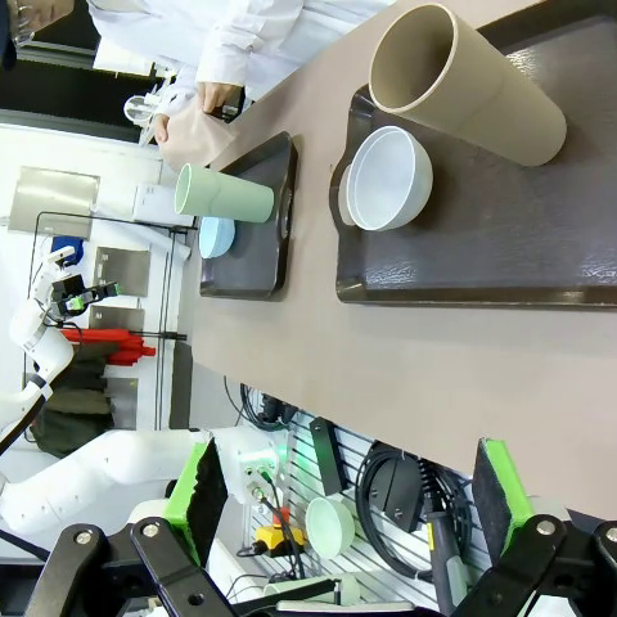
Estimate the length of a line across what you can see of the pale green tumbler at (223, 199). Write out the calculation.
Actual size ≈ 6.9 cm
Edges: (222, 216), (227, 175)
Size in the image = √((227 − 222)² + (216 − 175)²) = 41 px
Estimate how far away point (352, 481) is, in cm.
80.8
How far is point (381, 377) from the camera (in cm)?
53.5
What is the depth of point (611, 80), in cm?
30.8
